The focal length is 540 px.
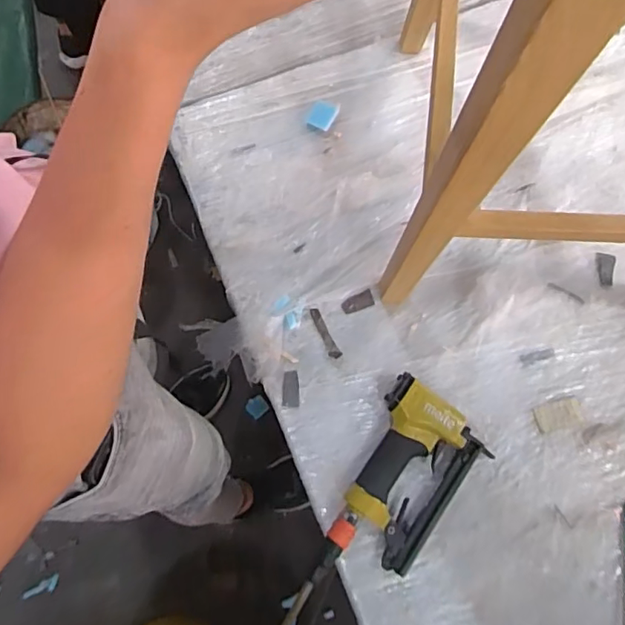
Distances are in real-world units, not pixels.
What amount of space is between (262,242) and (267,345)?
0.498 feet

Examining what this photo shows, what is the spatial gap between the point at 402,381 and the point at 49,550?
97.0 centimetres

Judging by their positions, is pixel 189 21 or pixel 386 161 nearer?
pixel 189 21

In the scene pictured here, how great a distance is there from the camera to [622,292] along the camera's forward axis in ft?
2.51

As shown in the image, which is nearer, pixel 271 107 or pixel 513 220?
pixel 513 220

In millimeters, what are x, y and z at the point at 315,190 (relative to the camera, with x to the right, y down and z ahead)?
(4, -179, 781)

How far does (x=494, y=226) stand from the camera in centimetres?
52.2

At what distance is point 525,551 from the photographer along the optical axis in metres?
0.67

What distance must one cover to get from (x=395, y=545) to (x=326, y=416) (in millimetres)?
165

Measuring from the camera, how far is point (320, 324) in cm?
73.7

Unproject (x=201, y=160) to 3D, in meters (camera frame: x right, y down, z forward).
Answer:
(-0.166, -0.227, 0.792)

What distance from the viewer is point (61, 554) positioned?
1.22m

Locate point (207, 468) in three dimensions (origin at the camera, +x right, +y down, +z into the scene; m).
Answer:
(-0.142, 0.209, 0.755)

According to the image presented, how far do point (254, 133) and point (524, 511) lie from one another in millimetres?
625

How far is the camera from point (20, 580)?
1211mm

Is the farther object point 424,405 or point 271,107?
point 271,107

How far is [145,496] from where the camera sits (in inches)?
22.25

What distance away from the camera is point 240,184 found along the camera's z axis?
78.5 cm

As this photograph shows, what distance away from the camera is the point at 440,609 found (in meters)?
0.66

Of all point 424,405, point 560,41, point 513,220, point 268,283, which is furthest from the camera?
point 268,283

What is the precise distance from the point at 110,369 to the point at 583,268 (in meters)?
0.70

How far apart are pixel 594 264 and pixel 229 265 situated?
1.681 ft

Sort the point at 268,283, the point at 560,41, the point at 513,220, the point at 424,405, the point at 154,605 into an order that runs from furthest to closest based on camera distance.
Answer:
the point at 154,605
the point at 268,283
the point at 424,405
the point at 513,220
the point at 560,41
